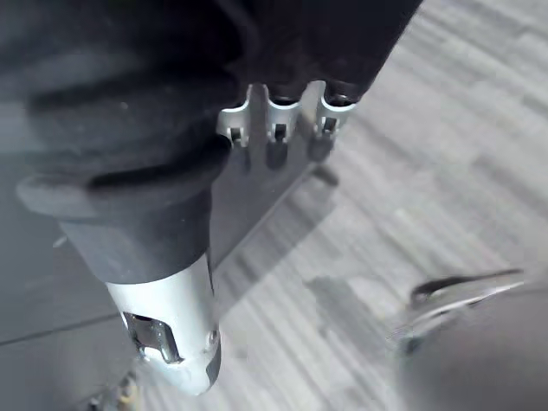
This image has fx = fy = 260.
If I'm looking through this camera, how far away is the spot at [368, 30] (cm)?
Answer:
6.8 cm
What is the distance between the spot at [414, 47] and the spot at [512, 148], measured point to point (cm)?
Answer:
33.6 cm
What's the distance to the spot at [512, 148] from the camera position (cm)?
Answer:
55.3 cm
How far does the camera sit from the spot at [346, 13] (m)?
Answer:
0.062 m
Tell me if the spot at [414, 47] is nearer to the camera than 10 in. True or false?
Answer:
False
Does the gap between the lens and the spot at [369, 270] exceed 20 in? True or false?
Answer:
True
